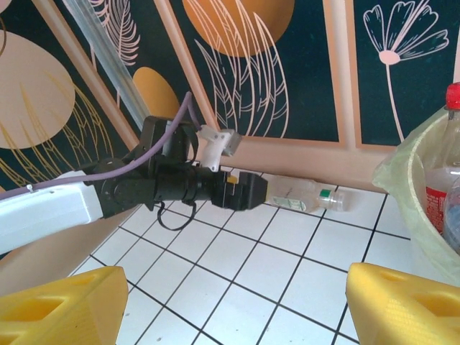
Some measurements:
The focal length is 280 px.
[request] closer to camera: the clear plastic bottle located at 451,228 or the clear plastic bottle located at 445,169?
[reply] the clear plastic bottle located at 451,228
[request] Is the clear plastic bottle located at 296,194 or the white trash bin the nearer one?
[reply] Pretty sure it's the white trash bin.
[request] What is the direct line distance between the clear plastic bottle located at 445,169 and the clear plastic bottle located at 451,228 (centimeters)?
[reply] Straight line: 6.5 cm.
